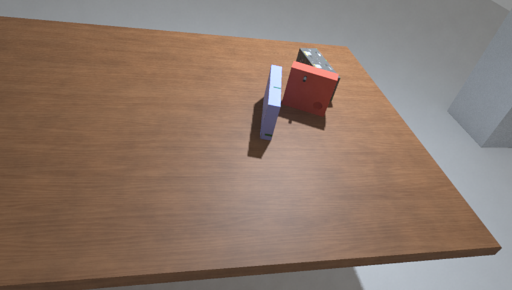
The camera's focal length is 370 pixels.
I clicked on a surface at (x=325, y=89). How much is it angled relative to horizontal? 90°
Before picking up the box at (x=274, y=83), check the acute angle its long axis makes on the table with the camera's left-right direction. 86°
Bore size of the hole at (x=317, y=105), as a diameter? 1 inch
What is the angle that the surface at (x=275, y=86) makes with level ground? 0°
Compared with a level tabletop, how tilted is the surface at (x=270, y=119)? 90°
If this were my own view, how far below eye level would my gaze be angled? 40°
